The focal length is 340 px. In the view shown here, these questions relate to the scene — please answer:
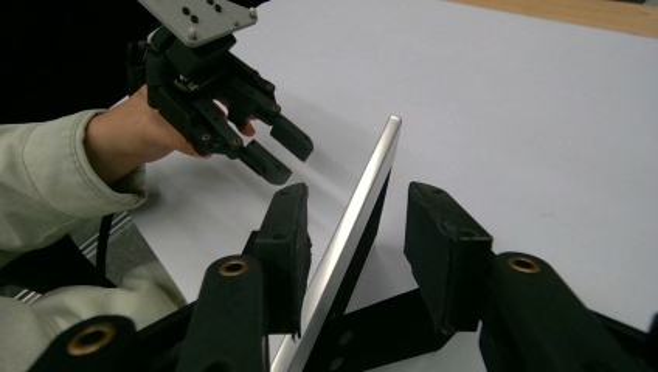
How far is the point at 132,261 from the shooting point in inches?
51.71

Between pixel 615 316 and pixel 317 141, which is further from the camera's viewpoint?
pixel 317 141

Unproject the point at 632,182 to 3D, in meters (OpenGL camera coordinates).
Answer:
(0.246, 0.003, -0.271)

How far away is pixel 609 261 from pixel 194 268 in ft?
1.123

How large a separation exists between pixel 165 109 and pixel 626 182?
371 mm

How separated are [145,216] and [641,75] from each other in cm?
54.0

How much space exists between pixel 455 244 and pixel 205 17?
0.780 feet

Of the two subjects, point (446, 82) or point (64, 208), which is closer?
point (64, 208)

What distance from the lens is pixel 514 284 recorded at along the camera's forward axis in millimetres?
64

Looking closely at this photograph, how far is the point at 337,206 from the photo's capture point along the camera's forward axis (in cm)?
32.6

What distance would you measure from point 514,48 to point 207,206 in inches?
15.74

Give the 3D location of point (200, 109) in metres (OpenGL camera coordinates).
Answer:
(-0.098, 0.059, -0.259)

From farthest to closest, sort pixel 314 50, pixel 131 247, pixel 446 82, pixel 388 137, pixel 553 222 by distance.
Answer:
pixel 131 247
pixel 314 50
pixel 446 82
pixel 553 222
pixel 388 137

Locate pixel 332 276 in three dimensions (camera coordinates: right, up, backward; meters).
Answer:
(0.002, -0.036, -0.134)

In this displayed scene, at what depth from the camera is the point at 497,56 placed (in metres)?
0.396

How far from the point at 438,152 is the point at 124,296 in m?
0.339

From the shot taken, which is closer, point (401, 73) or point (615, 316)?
point (615, 316)

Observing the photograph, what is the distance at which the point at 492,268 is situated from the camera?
7.3 centimetres

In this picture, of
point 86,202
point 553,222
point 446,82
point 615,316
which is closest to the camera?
point 615,316

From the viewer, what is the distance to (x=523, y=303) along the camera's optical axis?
59 millimetres

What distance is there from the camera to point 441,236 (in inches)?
3.11

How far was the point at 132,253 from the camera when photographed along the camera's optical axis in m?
1.335

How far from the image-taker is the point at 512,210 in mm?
280
